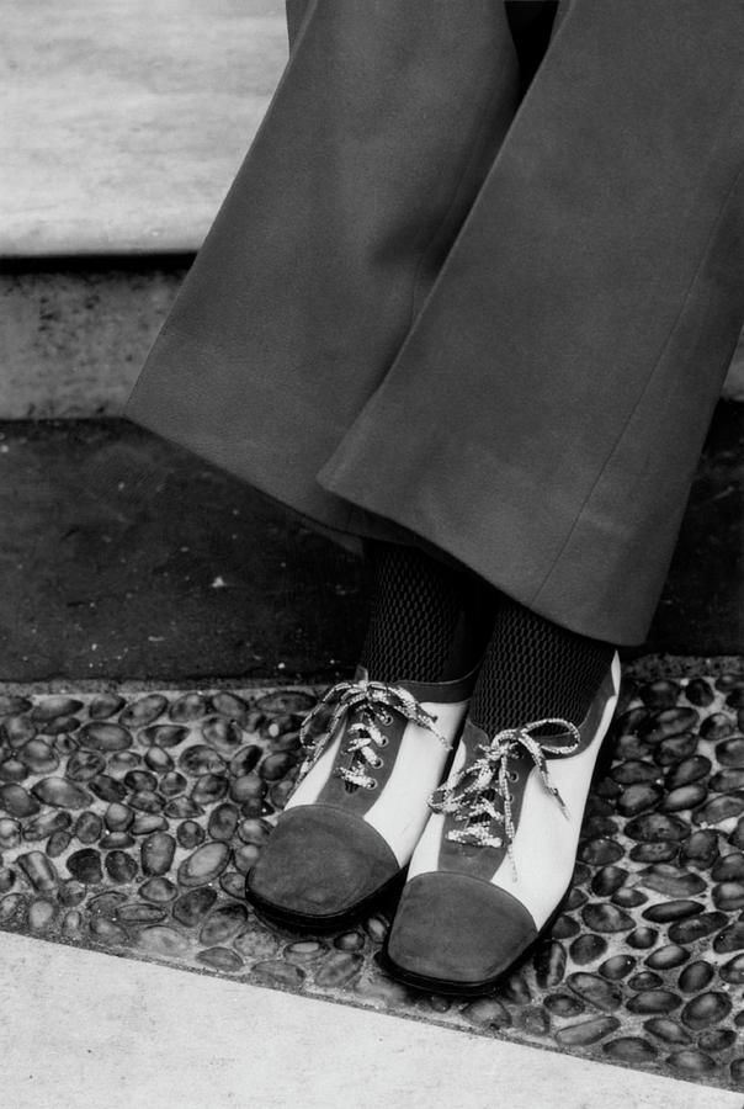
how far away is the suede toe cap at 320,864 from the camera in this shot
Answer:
It's 1.2 meters away.
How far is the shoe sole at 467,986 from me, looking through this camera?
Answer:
Somewhere near 1.1 meters.
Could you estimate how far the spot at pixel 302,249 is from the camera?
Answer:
It's roughly 1.2 meters from the lens.
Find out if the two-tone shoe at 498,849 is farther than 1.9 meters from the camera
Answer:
No
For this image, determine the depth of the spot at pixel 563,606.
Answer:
Its depth is about 1.2 meters.
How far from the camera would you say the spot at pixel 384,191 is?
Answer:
1.2 meters, roughly.
